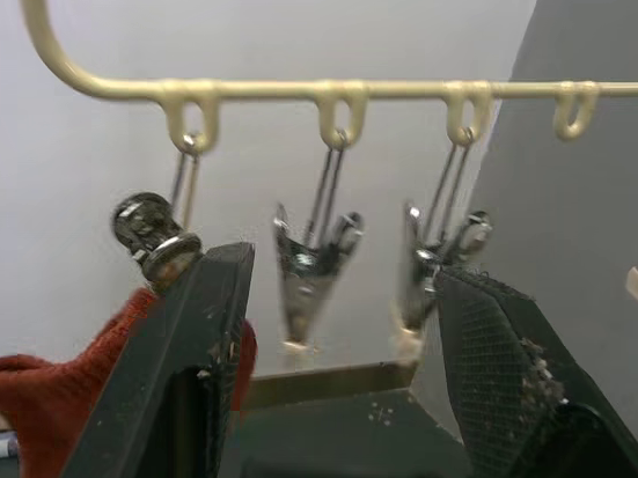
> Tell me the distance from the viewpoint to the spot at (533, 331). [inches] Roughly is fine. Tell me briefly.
Estimated at 3 inches.
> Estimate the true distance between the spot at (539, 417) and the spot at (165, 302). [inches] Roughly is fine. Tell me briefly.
Close to 2 inches.
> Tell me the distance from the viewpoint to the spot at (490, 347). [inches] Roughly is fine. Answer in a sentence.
The depth is 3 inches.
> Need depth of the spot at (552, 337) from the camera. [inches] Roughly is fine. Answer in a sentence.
The spot at (552, 337) sits about 3 inches away.
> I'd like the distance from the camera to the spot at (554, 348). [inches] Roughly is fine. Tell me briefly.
Around 3 inches.
